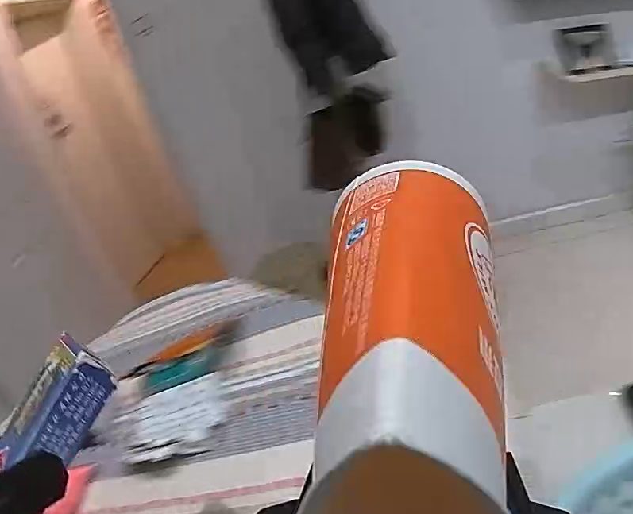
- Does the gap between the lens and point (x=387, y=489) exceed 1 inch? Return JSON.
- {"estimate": true}
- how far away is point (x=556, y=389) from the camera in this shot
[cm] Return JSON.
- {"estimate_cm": 109.1}
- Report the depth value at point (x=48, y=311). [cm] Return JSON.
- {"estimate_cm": 192.2}
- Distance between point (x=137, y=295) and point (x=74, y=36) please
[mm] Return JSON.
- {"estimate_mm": 1865}
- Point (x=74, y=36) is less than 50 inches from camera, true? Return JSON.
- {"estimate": false}
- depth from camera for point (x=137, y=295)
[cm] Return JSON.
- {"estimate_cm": 276.7}
